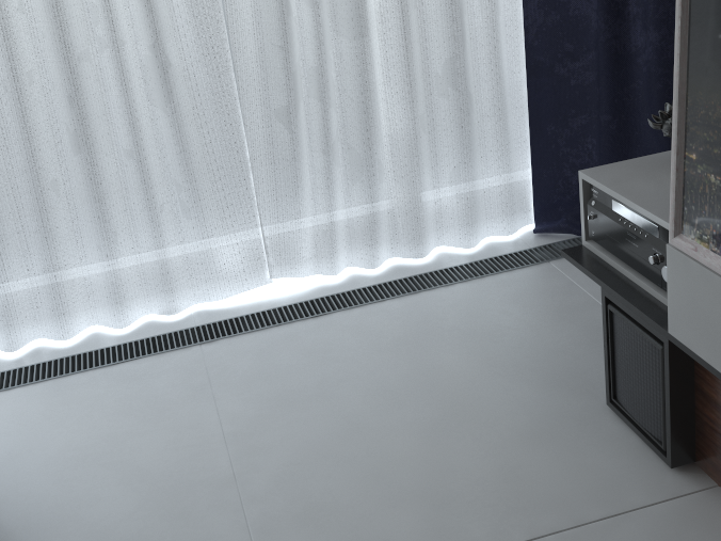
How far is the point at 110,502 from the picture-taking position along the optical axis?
2.12 m

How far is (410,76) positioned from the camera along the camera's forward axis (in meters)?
2.78

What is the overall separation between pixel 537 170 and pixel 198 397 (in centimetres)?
132

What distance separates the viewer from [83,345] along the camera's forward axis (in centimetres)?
278

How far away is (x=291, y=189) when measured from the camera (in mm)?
2808

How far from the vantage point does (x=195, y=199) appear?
107 inches

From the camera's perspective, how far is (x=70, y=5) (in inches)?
95.8

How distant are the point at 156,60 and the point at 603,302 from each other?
1332 mm

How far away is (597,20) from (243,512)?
1.85 metres

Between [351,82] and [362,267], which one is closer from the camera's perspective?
[351,82]

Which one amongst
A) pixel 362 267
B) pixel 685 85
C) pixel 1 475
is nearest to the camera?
pixel 685 85

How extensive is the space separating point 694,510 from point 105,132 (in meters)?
1.75

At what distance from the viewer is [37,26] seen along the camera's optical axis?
2.47 meters

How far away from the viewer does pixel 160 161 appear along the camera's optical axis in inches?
107

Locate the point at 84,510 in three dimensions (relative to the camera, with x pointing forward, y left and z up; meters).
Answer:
(2.10, 0.60, -0.52)

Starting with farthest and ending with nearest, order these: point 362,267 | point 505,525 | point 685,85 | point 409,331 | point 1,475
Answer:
1. point 362,267
2. point 409,331
3. point 1,475
4. point 505,525
5. point 685,85

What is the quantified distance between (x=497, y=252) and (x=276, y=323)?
0.76 metres

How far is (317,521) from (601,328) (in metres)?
0.97

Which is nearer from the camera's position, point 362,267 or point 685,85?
point 685,85

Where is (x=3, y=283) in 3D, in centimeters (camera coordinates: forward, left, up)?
(266, 102, -4)

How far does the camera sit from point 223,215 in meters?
2.81

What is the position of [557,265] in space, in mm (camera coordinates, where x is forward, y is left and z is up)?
(2902, -590, 20)

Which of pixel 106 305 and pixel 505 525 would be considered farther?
pixel 106 305
